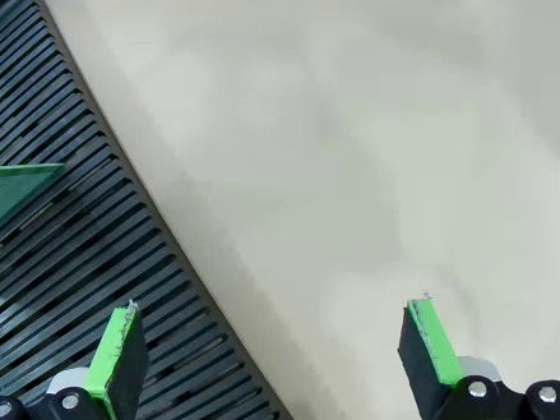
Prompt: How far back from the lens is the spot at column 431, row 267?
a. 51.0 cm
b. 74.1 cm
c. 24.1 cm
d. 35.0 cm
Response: c. 24.1 cm

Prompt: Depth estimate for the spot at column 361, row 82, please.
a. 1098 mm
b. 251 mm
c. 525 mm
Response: b. 251 mm

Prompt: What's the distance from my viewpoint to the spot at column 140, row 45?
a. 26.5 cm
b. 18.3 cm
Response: a. 26.5 cm

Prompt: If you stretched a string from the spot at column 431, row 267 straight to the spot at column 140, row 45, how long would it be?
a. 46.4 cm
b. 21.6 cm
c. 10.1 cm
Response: b. 21.6 cm

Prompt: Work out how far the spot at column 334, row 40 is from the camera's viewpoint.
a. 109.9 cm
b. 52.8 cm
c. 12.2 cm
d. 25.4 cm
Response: d. 25.4 cm

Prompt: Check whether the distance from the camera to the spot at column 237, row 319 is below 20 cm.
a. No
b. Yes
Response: a. No

